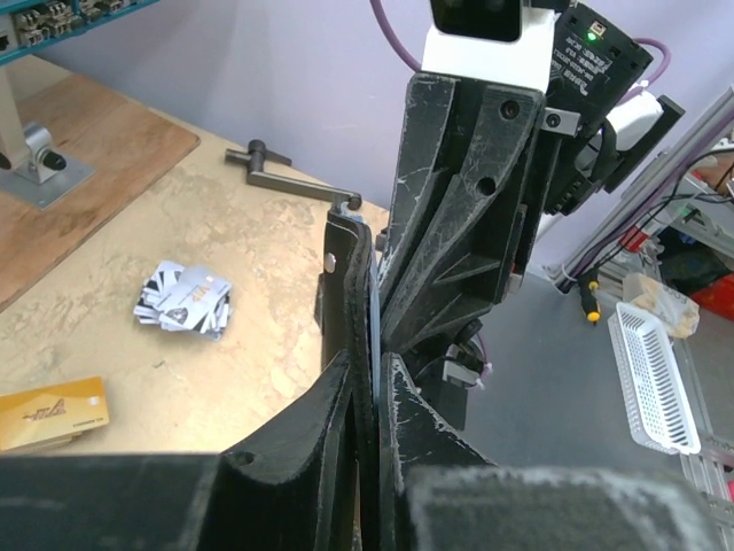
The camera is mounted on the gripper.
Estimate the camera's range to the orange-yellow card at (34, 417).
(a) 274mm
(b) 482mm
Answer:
b
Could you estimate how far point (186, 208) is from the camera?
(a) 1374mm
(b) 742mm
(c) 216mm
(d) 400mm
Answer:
b
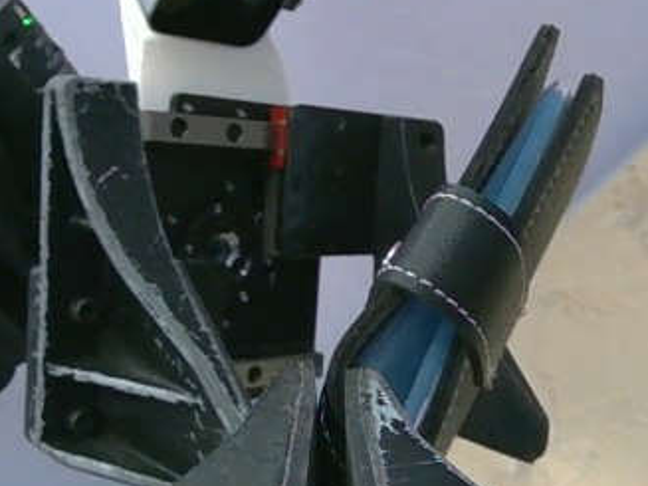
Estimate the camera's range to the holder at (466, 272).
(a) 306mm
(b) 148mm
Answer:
b
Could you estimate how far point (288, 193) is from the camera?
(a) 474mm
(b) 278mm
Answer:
b
